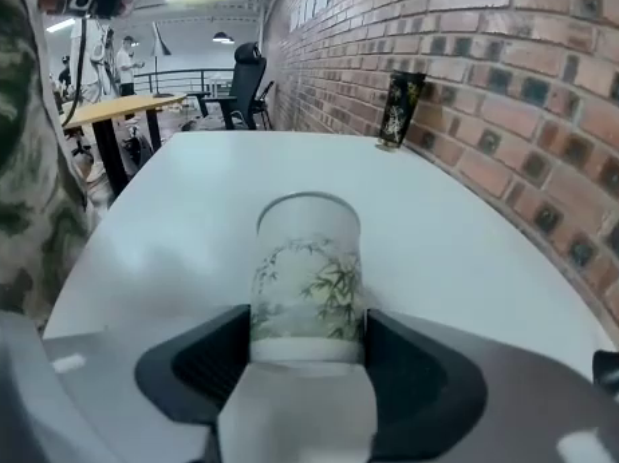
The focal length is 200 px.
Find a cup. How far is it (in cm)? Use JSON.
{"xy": [307, 307], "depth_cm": 7.9}
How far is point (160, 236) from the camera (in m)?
0.170
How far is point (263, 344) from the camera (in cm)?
7.6
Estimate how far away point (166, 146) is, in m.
0.342
